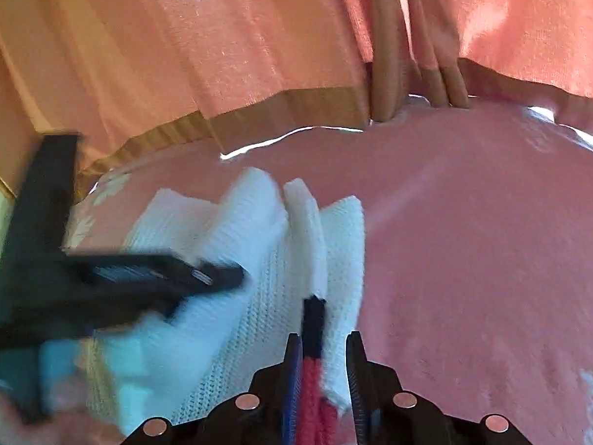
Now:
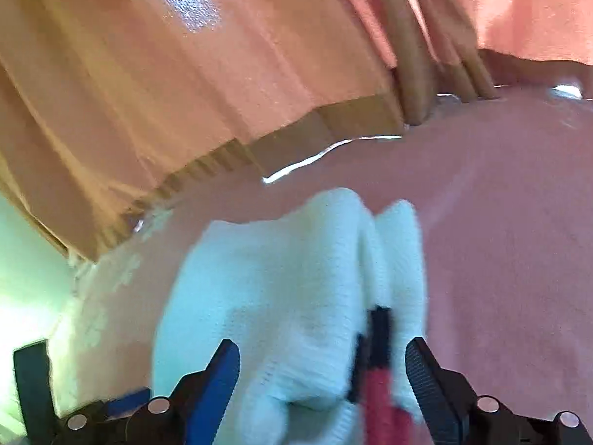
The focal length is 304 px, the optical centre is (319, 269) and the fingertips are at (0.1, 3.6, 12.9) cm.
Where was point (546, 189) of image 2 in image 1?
[503, 207]
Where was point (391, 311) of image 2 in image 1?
[327, 304]
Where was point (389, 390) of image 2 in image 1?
[317, 382]
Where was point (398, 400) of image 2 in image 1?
[324, 392]
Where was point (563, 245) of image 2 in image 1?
[511, 263]
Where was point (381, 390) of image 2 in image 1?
[310, 381]
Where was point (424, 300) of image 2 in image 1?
[361, 297]
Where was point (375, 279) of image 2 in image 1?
[314, 270]
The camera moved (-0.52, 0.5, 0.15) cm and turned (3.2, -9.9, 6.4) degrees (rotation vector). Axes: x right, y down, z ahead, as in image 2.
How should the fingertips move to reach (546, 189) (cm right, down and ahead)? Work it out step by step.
In image 1: (503, 207)
Lens distortion: too large to triangulate
Depth by eye ≈ 22.9 cm
Right of the camera ≈ 22.3 cm
Down from the camera ≈ -7.8 cm
Offset = (right, down, depth) − fingertips = (22.3, -7.8, 22.9) − (0.1, 3.6, 12.9) = (22.2, -11.4, 10.0) cm
Would the fingertips close on that exact spot? no
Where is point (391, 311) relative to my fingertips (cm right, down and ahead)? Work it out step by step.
In image 1: (327, 304)
Lens distortion: small
Corrected for the turn = (327, 304) rotated by (-3.2, 9.9, -6.4) degrees = (386, 318)
Shift in y = 318 − 311 = 7 px, too small to triangulate
Depth by eye ≈ 20.2 cm
Right of the camera ≈ 5.0 cm
Down from the camera ≈ 2.9 cm
Offset = (right, down, depth) − fingertips = (5.0, 2.9, 20.2) − (0.1, 3.6, 12.9) = (4.9, -0.7, 7.3) cm
Would the fingertips close on that exact spot? no
